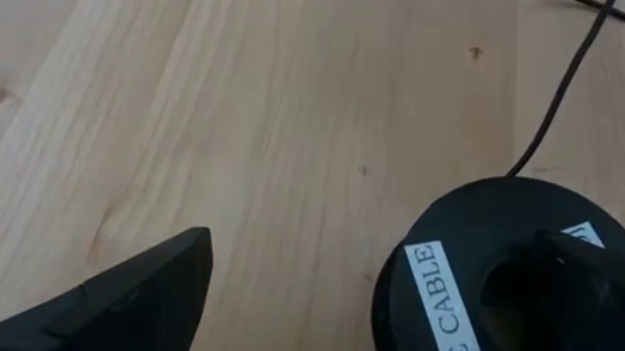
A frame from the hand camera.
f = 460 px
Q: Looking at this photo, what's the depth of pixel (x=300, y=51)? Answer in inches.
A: About 7 inches.
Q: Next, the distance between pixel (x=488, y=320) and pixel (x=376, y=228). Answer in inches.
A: Roughly 2 inches in a straight line.
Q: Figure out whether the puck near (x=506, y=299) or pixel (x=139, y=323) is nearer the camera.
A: Pixel (x=139, y=323) is in front.
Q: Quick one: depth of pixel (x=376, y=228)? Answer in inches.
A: Pixel (x=376, y=228) sits about 6 inches away.
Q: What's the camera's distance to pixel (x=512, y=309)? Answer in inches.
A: That's 4 inches.
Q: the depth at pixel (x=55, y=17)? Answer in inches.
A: Its depth is about 7 inches.
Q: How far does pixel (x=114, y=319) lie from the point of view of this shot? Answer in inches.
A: About 3 inches.
